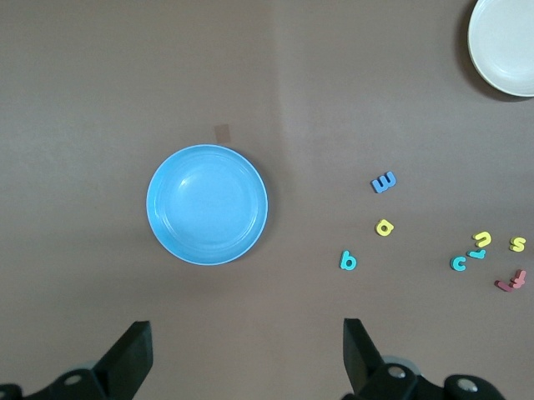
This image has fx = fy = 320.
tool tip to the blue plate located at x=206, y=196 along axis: 38.5 centimeters
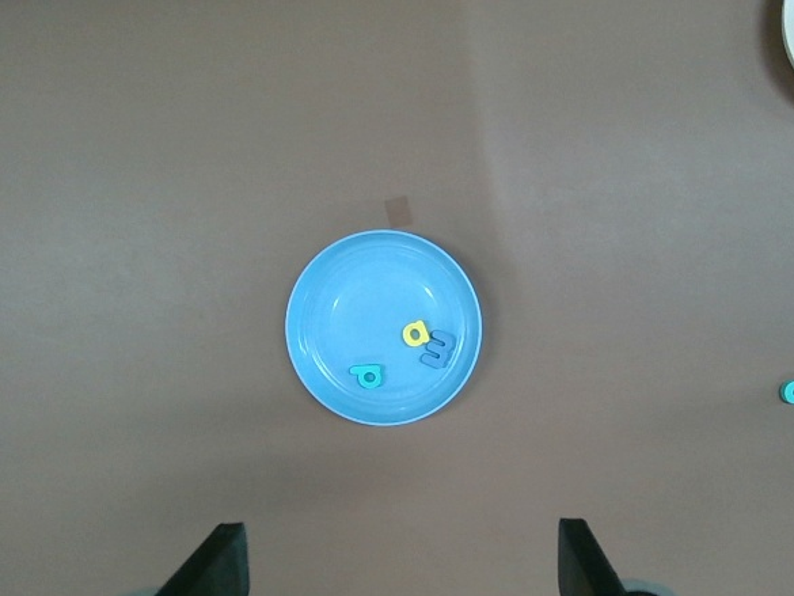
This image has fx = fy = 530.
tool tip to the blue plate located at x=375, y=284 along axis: 39.1 centimeters
